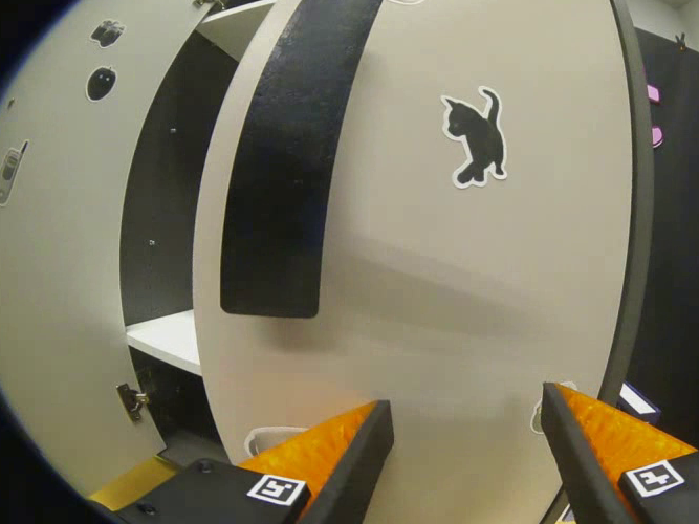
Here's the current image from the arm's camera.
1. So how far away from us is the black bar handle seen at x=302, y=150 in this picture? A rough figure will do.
roughly 12 centimetres
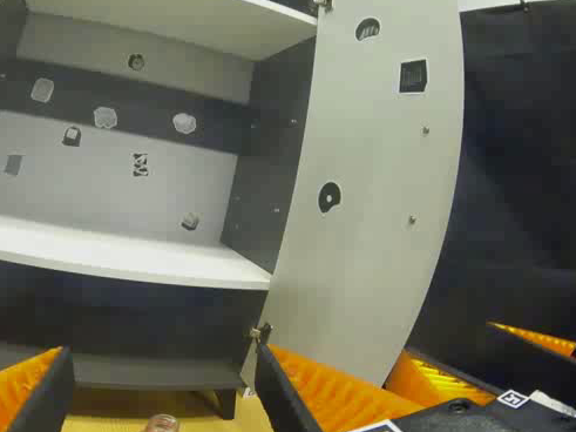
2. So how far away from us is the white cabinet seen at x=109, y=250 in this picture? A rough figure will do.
roughly 50 centimetres
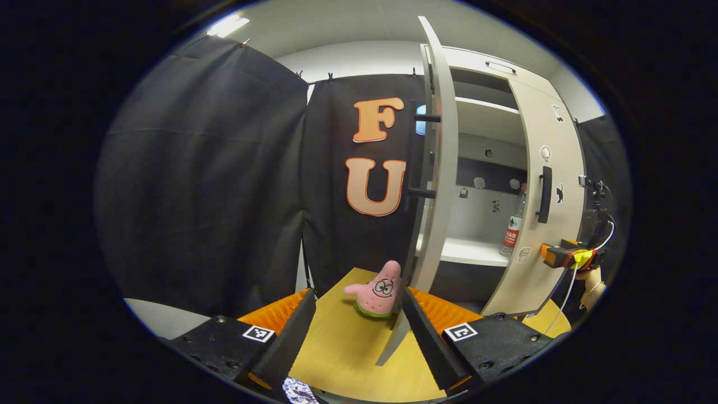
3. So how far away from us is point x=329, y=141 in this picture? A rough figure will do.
roughly 92 centimetres
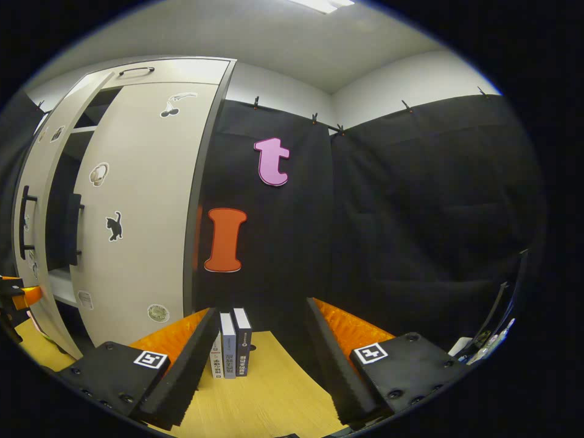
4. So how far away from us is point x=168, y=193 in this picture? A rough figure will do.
roughly 30 centimetres
